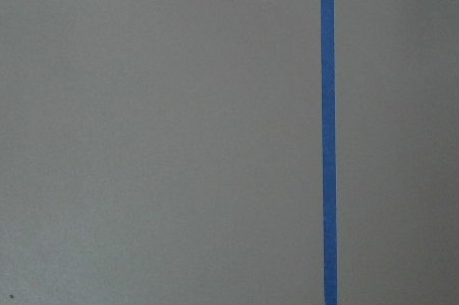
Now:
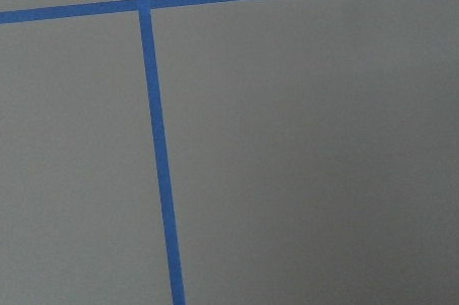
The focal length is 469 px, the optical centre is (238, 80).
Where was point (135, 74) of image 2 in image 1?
[309, 49]
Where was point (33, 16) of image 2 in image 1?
out of view
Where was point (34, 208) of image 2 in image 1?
[191, 178]
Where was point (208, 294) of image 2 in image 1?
[363, 296]
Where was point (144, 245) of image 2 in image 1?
[301, 233]
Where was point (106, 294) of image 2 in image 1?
[256, 277]
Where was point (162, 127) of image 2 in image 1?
[333, 110]
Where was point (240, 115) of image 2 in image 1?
[422, 107]
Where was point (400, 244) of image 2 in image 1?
out of view
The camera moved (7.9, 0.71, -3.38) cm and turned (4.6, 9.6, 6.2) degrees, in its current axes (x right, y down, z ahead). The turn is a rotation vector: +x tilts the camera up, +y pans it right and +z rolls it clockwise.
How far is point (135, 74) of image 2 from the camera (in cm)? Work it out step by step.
In image 1: (309, 49)
Lens distortion: small
Without the rotation = (309, 49) rotated by (-4.6, -9.6, -6.2) degrees = (228, 84)
Disparity in x = 228 - 135 = 93 px
Pixels from centre = 228 - 238 = -10 px
Depth = (focal length * move right - pixels from centre * move ahead) / disparity = (469 * 7.9 - (-10) * (-3.38)) / 93 = (3705.1 - 33.8) / 93 = 3671.3 / 93 = 39.5 cm
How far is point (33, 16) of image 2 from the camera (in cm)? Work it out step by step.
In image 1: out of view, so can't triangulate
Depth: about 38.9 cm
